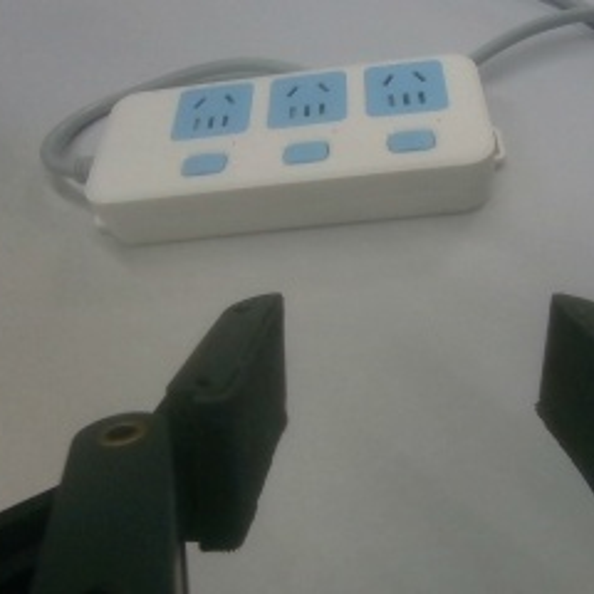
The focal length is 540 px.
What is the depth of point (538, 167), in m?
0.24
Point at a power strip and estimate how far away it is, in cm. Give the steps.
Pixel: (355, 142)
Edges: (90, 171), (493, 129)
Size in the image = √((493 - 90)² + (171 - 129)²) = 405 px
Physical size ≈ 16.6 cm
Distance from the camera = focal length × physical size / size in the image = 540 × 16.6 / 405 = 22.1 cm
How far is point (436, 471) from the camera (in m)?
0.17
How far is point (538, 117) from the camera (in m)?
0.25
